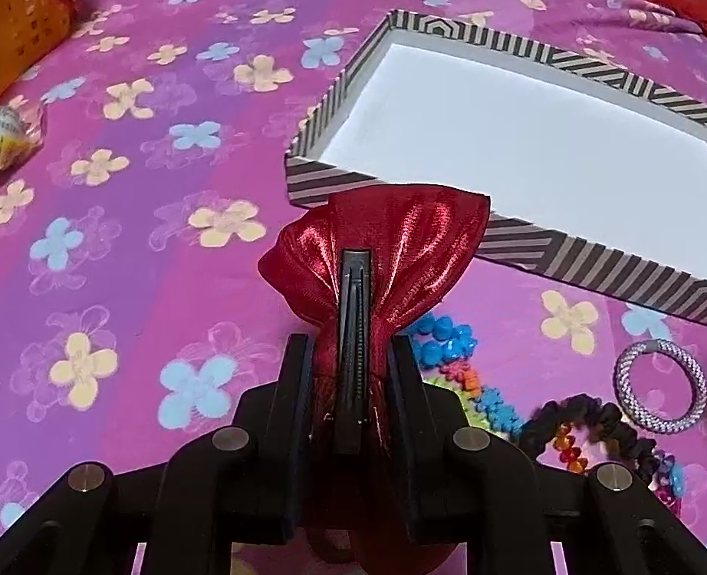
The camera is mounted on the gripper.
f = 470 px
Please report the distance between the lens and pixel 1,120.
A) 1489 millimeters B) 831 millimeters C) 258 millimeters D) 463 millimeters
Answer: C) 258 millimeters
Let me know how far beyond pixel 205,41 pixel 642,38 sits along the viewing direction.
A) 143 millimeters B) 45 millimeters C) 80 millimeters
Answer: C) 80 millimeters
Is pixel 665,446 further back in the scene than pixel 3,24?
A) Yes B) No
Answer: B) No
